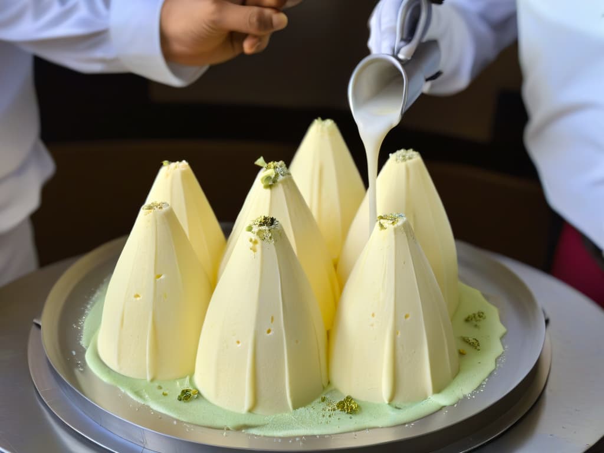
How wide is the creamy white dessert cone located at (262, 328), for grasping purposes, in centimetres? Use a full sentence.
The real width of the creamy white dessert cone located at (262, 328) is roughly 9.3 centimetres.
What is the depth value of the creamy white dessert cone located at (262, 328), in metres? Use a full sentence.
The range from the camera to the creamy white dessert cone located at (262, 328) is 0.757 metres.
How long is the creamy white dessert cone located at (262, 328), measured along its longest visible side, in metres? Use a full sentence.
Based on the photo, the length of the creamy white dessert cone located at (262, 328) is estimated at 0.150 metres.
